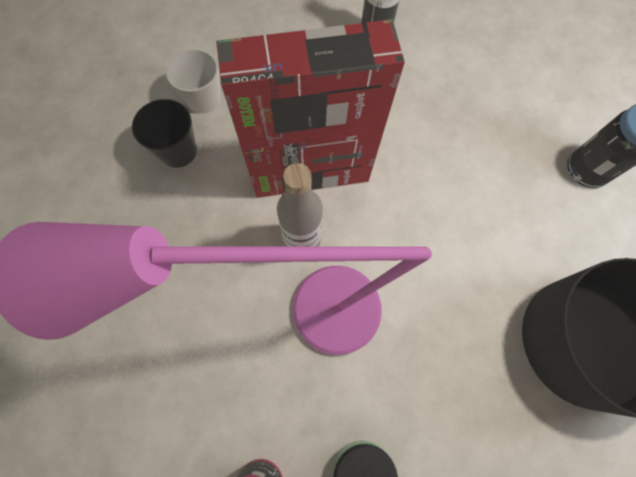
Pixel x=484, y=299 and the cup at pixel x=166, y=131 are fifty-nine centimetres apart.
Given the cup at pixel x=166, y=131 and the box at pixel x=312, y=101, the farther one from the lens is the cup.
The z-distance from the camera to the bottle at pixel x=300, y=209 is forty-nine centimetres.
